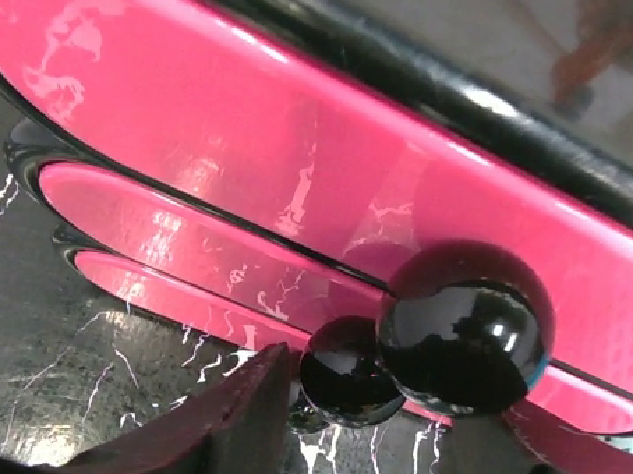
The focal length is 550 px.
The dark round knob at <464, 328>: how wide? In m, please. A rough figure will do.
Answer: 0.03
